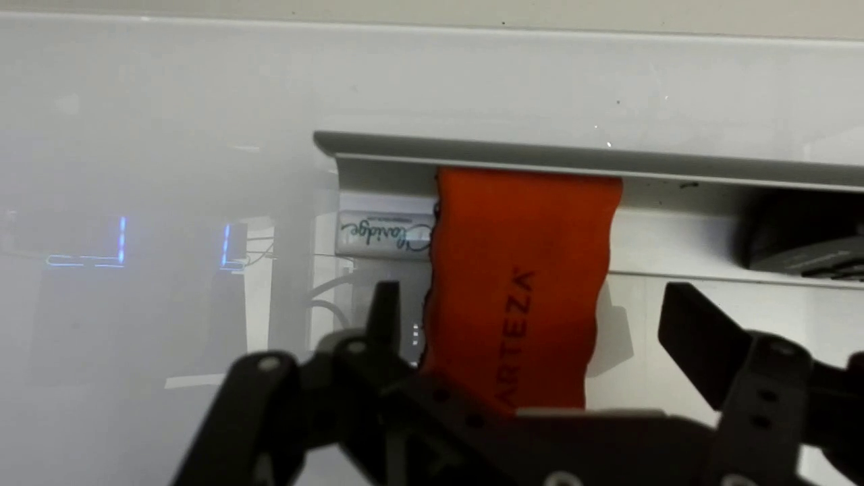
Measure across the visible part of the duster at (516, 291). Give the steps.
Real size ≈ 5.3 cm
Edge pixels: (431, 283), (597, 299)
Apparent size = √((597 − 431)² + (299 − 283)²) = 167 px
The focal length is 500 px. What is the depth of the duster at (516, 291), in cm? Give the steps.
Distance from the camera = focal length × real size / apparent size = 500 × 5.3 / 167 = 15.9 cm
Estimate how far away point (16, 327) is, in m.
0.211
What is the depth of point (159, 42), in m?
0.216
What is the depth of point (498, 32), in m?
0.213
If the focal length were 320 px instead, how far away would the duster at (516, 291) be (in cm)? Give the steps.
Distance from the camera = focal length × real size / apparent size = 320 × 5.3 / 167 = 10.2 cm
